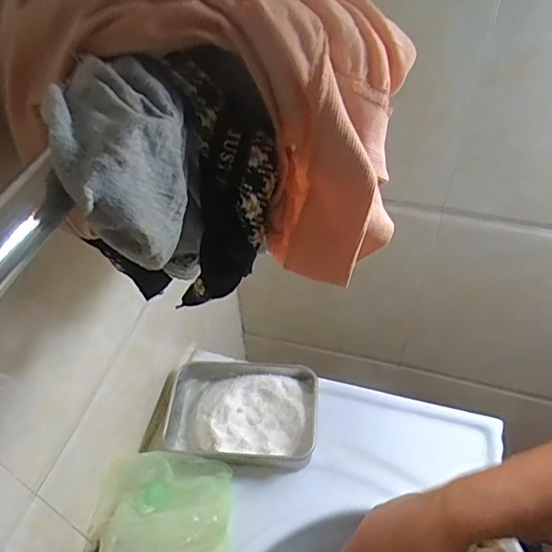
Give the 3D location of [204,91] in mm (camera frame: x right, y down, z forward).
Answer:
(-26, -68, 192)

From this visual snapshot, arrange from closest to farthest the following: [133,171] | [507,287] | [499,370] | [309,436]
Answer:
1. [133,171]
2. [309,436]
3. [507,287]
4. [499,370]

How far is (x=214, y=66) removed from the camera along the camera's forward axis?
0.619 feet

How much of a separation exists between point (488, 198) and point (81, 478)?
45.6 cm

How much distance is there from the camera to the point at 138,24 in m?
0.180

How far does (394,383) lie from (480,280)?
0.262 m

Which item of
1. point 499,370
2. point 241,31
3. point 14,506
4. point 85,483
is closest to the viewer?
point 241,31

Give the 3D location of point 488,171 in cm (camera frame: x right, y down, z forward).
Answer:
(20.7, -10.1, 51.1)

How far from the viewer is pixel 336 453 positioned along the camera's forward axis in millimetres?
518

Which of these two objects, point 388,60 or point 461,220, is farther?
point 461,220

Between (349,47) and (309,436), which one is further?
(309,436)

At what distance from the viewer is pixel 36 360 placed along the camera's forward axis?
0.338m

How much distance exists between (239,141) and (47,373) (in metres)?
0.237

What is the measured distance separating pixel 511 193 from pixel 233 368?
0.333 meters

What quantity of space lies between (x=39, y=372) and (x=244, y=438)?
23.8cm

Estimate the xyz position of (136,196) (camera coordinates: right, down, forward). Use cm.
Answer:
(-4.4, -2.5, 16.2)

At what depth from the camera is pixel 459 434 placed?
525 millimetres

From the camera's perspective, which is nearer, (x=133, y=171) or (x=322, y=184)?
(x=133, y=171)

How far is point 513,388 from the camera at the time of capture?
73.8cm

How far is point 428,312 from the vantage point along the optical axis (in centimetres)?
67.9

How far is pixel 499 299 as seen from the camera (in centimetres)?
62.3

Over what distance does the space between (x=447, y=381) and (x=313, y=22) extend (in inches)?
26.67

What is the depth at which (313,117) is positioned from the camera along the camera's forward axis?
0.195 metres
